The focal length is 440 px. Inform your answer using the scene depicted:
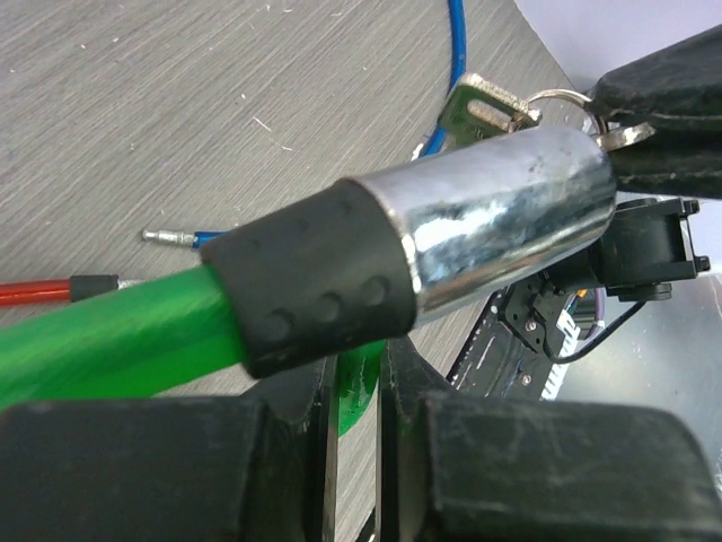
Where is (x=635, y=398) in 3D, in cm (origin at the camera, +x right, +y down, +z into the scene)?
(34.5, 15.7, 55.0)

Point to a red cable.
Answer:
[34,293]

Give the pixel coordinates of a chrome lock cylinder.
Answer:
(508, 225)

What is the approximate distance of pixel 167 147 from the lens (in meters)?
0.311

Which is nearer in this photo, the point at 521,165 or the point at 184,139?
the point at 521,165

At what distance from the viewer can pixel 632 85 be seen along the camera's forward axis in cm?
7.5

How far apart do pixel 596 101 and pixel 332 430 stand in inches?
3.34

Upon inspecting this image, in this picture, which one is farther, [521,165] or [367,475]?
[367,475]

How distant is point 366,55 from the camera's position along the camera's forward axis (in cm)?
41.1

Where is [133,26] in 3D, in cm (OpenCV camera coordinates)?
(-16.2, -17.5, 31.0)

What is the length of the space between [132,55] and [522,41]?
17.50 inches

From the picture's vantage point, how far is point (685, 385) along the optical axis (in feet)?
2.008

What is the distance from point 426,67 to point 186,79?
241 mm

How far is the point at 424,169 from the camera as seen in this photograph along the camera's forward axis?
0.061 metres

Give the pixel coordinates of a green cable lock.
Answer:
(100,338)

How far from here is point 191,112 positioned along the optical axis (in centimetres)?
32.3

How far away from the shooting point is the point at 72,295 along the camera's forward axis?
0.855ft

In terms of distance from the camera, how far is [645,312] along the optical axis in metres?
0.587

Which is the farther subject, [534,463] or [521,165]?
[521,165]

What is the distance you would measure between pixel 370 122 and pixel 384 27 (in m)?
0.105
